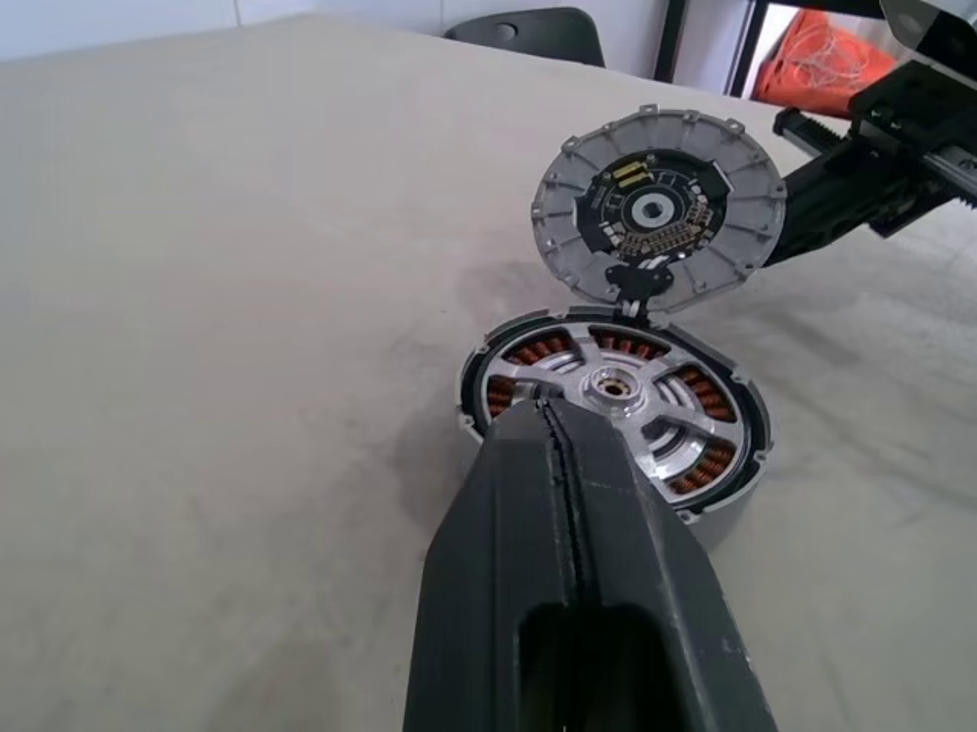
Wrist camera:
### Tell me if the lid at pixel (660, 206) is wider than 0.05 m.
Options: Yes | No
Yes

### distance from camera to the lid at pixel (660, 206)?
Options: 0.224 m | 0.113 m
0.224 m

